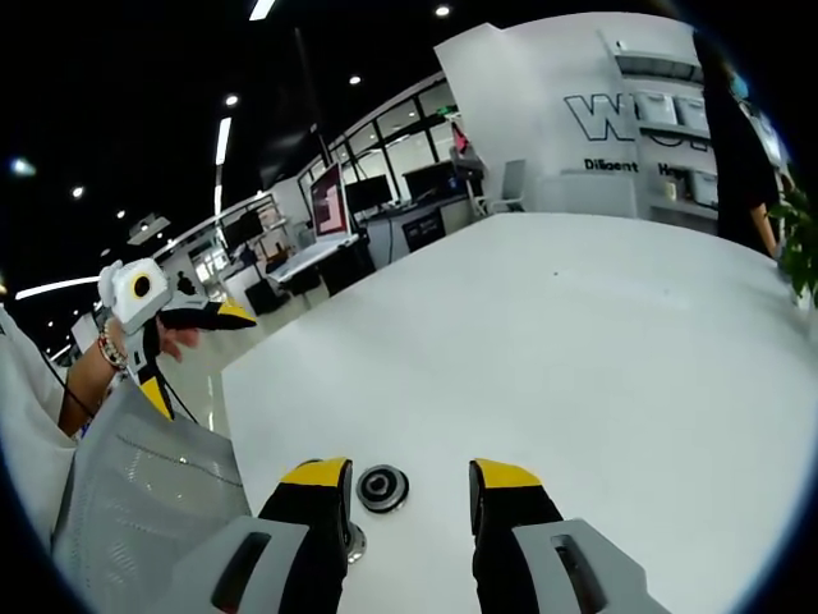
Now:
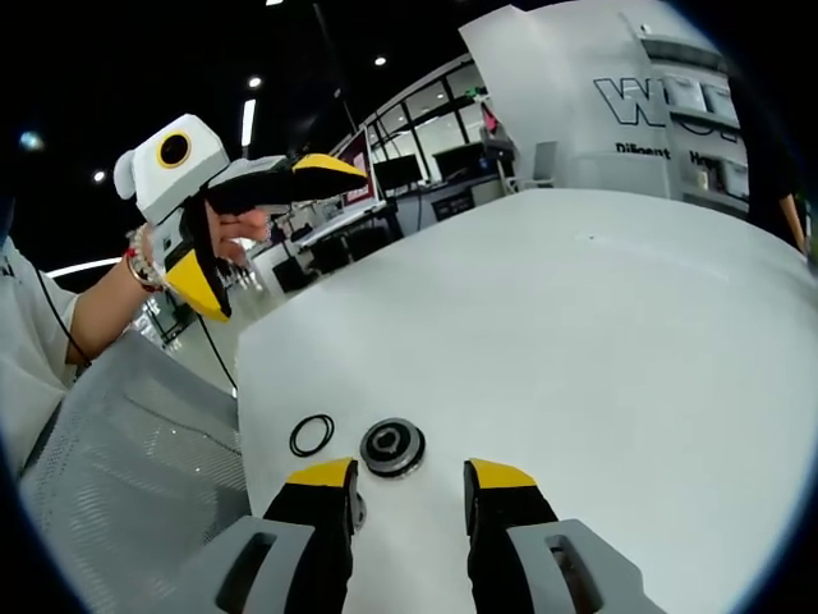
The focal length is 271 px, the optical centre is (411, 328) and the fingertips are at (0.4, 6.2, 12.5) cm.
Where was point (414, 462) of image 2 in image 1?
[401, 500]
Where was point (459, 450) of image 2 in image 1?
[445, 485]
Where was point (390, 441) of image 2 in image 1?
[381, 485]
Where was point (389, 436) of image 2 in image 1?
[379, 481]
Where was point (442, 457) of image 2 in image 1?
[430, 491]
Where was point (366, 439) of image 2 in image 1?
[360, 482]
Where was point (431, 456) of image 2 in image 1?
[417, 492]
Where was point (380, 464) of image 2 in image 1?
[373, 504]
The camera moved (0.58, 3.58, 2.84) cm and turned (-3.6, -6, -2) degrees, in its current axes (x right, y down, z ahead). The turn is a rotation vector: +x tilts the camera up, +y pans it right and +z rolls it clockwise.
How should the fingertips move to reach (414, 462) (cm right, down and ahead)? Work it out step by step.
In image 1: (401, 500)
Lens distortion: too large to triangulate
Depth by eye ~ 15.7 cm
Right of the camera ~ 0.2 cm
Down from the camera ~ 8.5 cm
Offset = (right, down, depth) - fingertips = (0.2, 8.5, 15.7) - (0.4, 6.2, 12.5) = (-0.2, 2.3, 3.2) cm
Would the fingertips close on that exact spot? no
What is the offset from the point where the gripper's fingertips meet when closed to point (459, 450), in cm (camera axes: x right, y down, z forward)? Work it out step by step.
In image 1: (445, 485)
Lens distortion: too large to triangulate
Depth by eye ~ 16.5 cm
Right of the camera ~ 3.2 cm
Down from the camera ~ 8.1 cm
Offset = (right, down, depth) - fingertips = (3.2, 8.1, 16.5) - (0.4, 6.2, 12.5) = (2.8, 1.9, 4.0) cm
Would the fingertips close on that exact spot? no
